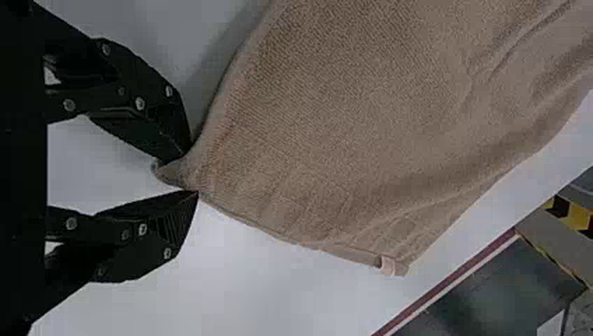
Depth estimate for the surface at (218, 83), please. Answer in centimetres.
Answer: It's 19.1 centimetres away.
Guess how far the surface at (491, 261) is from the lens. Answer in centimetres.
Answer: The surface at (491, 261) sits about 267.7 centimetres away.
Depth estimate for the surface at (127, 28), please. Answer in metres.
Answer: Depth: 0.158 metres.
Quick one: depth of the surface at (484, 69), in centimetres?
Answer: 25.2 centimetres.
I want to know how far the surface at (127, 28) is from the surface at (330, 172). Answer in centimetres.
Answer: roughly 16.3 centimetres
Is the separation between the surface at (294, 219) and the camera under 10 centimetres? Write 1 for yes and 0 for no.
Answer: 0
